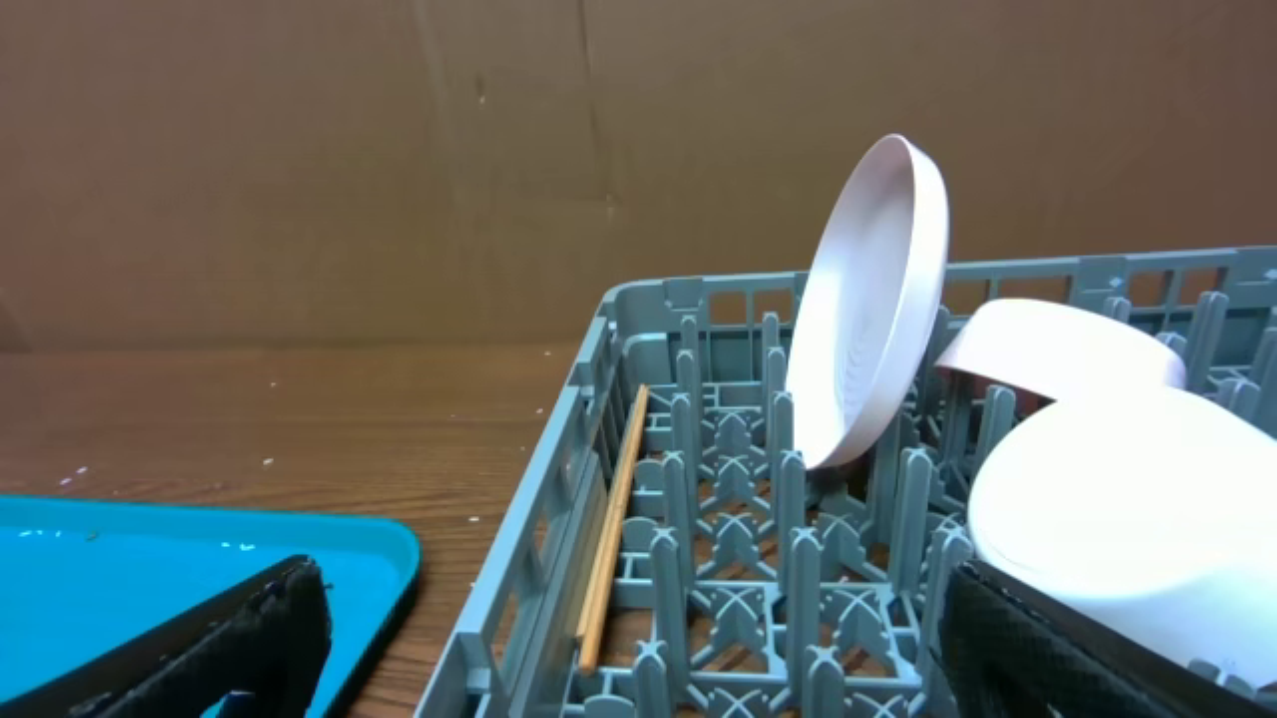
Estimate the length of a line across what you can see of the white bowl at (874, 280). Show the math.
Actual size: about 15.5 cm
Edges: (823, 465), (914, 148)
Apparent size = sqrt((914 - 823)^2 + (465 - 148)^2) = 330 px
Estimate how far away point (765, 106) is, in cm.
53.8
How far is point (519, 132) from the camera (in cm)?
58.2
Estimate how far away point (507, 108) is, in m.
0.574
